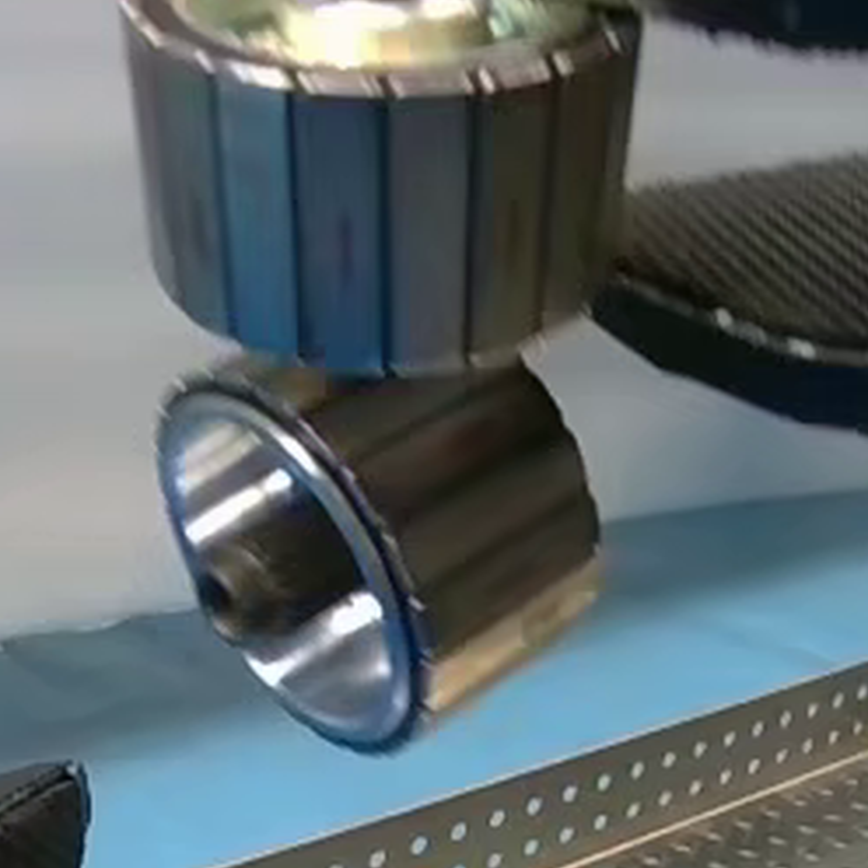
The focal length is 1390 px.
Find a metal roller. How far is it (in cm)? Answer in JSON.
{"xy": [383, 134], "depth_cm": 9.3}
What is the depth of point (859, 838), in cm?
47.5
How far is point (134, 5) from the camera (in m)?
0.100
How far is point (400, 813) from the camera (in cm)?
42.0
